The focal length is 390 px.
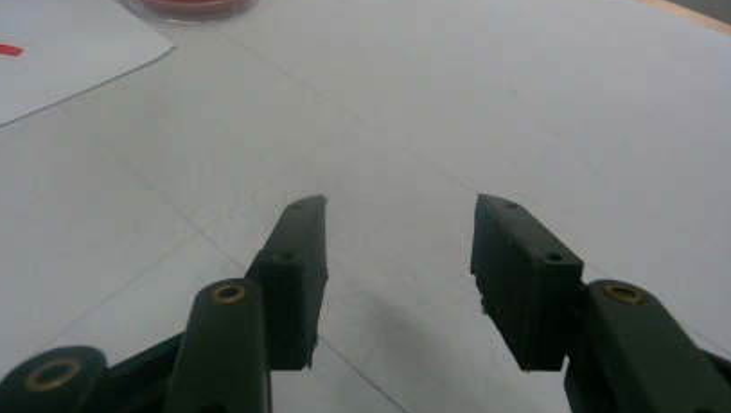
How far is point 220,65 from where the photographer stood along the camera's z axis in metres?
0.202

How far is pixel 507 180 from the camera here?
182mm

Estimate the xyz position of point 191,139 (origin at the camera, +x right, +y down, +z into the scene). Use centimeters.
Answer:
(-7.6, -2.9, 17.0)

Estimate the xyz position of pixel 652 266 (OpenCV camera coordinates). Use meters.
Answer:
(0.120, 0.025, 0.162)

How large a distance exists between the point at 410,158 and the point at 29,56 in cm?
18.9

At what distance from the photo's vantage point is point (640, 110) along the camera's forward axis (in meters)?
0.235

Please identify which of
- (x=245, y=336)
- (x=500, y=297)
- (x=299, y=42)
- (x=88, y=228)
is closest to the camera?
(x=245, y=336)

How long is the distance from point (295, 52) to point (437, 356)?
17.5 cm

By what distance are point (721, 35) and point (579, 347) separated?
0.397 meters

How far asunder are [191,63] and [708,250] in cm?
26.1

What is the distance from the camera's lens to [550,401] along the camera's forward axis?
12.3 cm

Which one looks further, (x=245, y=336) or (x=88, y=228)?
(x=88, y=228)

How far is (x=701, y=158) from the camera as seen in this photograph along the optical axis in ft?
0.702

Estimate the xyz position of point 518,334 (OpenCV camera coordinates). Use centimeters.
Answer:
(3.1, 2.6, 7.8)

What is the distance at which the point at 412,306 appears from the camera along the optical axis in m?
0.137

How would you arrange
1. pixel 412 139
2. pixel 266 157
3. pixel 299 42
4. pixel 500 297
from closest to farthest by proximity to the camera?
pixel 500 297
pixel 266 157
pixel 412 139
pixel 299 42

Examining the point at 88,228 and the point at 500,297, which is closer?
the point at 500,297

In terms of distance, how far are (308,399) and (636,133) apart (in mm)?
223

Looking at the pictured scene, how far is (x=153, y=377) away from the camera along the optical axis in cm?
6.3

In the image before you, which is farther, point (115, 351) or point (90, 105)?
point (90, 105)

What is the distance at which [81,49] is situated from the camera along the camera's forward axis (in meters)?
0.194

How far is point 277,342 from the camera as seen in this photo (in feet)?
0.252

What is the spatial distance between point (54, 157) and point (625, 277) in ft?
0.767
